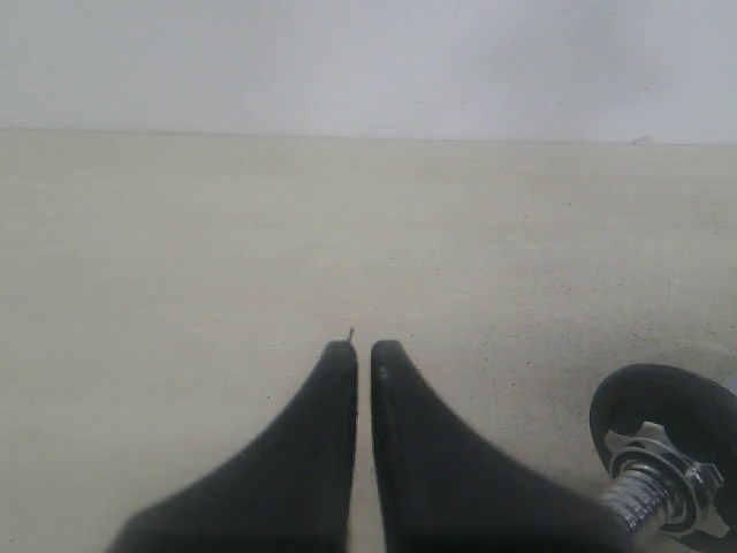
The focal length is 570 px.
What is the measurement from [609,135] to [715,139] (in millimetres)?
120

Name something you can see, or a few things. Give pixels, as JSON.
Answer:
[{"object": "nut", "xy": [679, 467]}]

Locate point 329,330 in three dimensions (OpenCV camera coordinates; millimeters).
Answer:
(-25, 54, 388)

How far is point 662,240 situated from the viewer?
513 millimetres

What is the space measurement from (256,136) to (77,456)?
42.2 centimetres

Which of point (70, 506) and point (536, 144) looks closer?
point (70, 506)

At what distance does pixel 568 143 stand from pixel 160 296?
0.483 metres

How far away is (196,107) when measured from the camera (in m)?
0.642

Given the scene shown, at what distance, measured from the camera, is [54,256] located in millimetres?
437

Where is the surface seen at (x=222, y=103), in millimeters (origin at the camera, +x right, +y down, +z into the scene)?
(-160, -165, 637)

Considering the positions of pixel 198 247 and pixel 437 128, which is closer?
pixel 198 247

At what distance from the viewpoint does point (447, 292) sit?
1.414 ft

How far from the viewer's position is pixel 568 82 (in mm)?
614

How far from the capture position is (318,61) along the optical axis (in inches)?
23.80

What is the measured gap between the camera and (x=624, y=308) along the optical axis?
43.0 cm

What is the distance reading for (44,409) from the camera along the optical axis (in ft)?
1.047

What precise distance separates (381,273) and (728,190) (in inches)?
16.14
